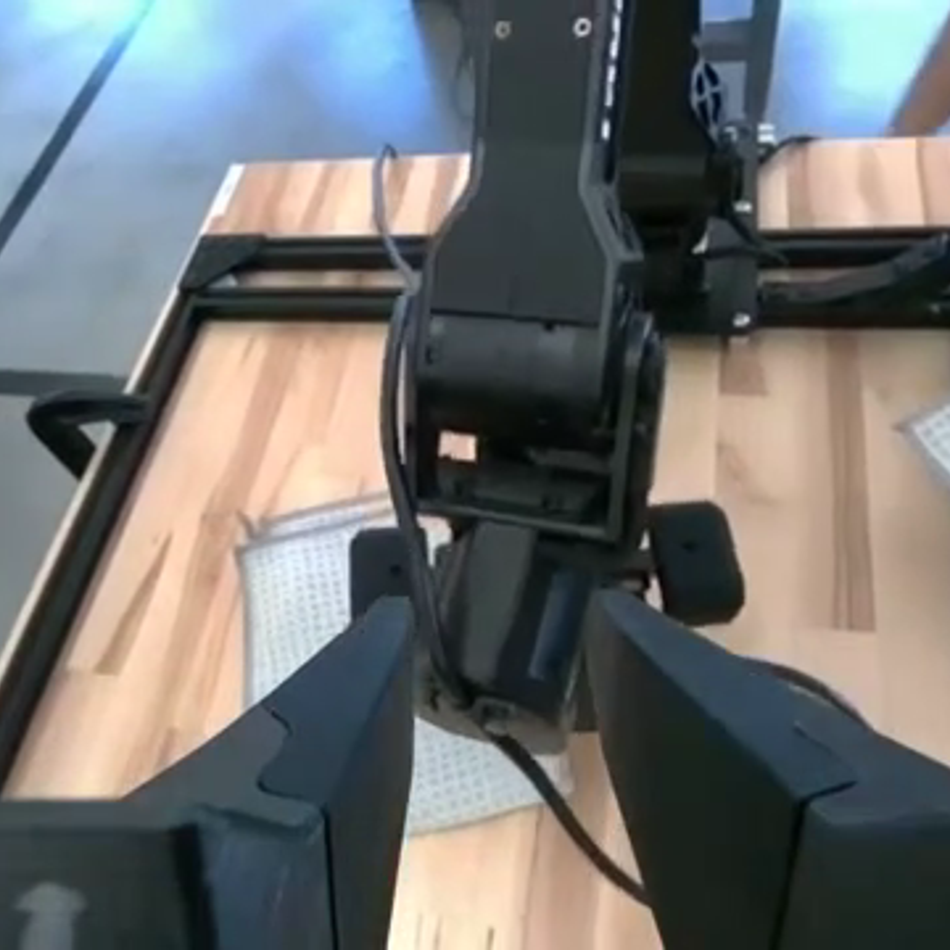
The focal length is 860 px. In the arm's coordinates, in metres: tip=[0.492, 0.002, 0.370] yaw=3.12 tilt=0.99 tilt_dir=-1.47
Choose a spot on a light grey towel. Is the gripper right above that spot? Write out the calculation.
Light grey towel: at (471, 787)
Spot straight below the gripper: below the image
Offset right in the image ≈ -0.054 m
Offset up in the image ≈ 0.092 m
Image right, in the arm's axes = (cos(yaw), sin(yaw)) = (cos(3.12), sin(3.12)) = (-1.000, 0.022)
Image up, in the arm's axes = (-sin(yaw), cos(yaw)) = (-0.022, -1.000)
Move = offset right × image right + offset up × image up = -0.054 × (-1.000, 0.022) + 0.092 × (-0.022, -1.000) = (0.052, -0.093) m
Target = tip + move = (0.492, 0.002) + (0.052, -0.093) = (0.544, -0.091) m
Length of the move = √(0.052² + (-0.093)²) = 0.107 m
Lined up (within 0.02 m)? 0.107 ≥ 0.02, so no
